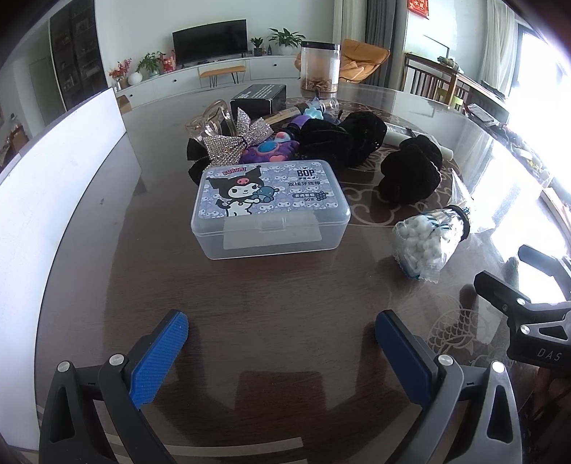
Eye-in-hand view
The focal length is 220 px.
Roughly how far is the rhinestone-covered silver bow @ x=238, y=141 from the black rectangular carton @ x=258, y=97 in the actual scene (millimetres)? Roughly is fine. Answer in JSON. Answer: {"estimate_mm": 137}
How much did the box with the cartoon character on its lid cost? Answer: The photo doesn't show a price, so I can't tell what it cost.
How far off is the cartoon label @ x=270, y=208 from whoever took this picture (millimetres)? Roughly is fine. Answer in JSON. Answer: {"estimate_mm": 109}
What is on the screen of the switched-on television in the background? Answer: The television screen is dark, so no picture can be seen on it.
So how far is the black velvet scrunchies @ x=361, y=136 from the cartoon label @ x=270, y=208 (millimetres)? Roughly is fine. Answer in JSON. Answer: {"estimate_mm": 120}
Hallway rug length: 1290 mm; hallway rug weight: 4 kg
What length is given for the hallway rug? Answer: 1290 mm
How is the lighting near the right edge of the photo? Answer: It is very bright there, with strong light coming in and glare on the tabletop.
